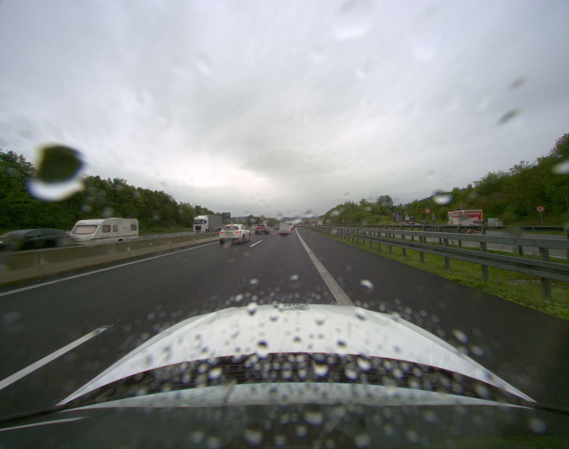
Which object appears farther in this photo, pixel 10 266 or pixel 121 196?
pixel 121 196

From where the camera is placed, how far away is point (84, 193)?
38119 millimetres

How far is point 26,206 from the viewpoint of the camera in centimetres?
2837

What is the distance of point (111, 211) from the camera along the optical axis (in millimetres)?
45391

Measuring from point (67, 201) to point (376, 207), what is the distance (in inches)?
2839

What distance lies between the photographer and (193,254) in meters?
11.2

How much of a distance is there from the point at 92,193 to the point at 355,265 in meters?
55.2

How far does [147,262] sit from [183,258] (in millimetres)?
1431

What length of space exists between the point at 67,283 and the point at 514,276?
13.2 m

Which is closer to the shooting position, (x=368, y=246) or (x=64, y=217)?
(x=368, y=246)

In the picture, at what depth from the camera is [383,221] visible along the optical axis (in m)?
53.0

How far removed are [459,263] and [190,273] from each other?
404 inches

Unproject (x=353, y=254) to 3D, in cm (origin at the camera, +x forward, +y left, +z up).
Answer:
(1035, -316, -150)

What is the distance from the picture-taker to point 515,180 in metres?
34.7

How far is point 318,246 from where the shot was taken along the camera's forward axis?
1470 cm

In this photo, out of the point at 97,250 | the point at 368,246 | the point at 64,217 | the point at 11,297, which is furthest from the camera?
the point at 64,217

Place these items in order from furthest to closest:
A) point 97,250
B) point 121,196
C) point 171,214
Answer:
point 171,214 > point 121,196 > point 97,250

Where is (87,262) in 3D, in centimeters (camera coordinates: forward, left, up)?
(807, 762, -148)

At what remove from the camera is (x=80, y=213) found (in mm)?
35832

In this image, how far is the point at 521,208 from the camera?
3558 cm

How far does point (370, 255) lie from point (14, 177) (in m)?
47.9

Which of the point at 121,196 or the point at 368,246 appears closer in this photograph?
the point at 368,246

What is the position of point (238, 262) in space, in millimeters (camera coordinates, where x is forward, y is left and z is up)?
(8852, 2075, -1602)
